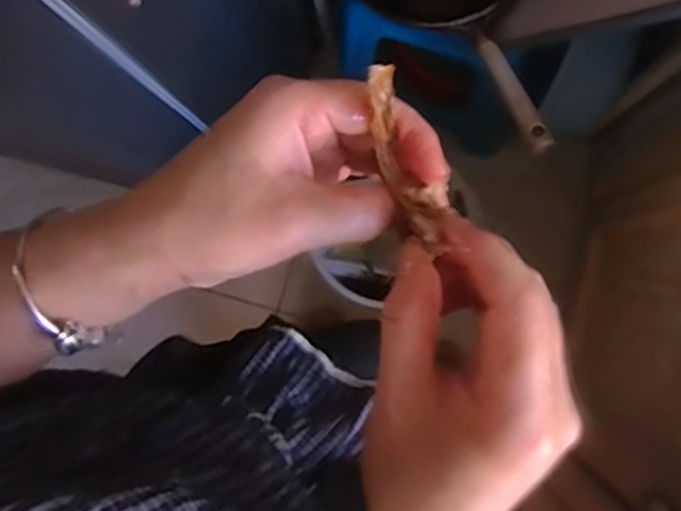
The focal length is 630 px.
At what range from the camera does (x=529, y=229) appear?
1344mm

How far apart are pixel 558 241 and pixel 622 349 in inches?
16.31

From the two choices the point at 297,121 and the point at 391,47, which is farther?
the point at 391,47

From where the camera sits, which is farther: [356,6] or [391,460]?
[356,6]

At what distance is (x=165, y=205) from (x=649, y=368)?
795 millimetres

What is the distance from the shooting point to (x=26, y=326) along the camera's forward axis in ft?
0.941

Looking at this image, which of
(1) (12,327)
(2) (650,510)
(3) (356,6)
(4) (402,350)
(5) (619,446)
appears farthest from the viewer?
(3) (356,6)

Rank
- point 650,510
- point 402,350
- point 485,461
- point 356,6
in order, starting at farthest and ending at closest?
point 356,6, point 650,510, point 402,350, point 485,461

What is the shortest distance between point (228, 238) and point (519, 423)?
112mm

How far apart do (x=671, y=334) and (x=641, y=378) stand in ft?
0.293

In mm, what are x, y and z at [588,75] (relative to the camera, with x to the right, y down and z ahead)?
(425, -306, 1000)

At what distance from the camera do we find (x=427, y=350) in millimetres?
217

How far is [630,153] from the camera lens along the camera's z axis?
1105mm

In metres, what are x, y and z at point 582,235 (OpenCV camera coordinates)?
(0.482, -0.039, 1.206)

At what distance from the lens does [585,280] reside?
1146mm

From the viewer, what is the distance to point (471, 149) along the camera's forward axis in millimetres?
1346

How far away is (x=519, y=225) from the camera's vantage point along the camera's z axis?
1352 millimetres

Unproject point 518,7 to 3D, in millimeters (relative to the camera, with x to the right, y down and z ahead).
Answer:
(240, -333, 787)

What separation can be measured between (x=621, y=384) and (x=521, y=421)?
0.820m

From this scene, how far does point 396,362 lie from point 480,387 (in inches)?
1.23

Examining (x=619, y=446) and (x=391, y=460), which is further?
(x=619, y=446)

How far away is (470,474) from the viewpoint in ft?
0.656

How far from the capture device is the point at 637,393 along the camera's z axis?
855mm
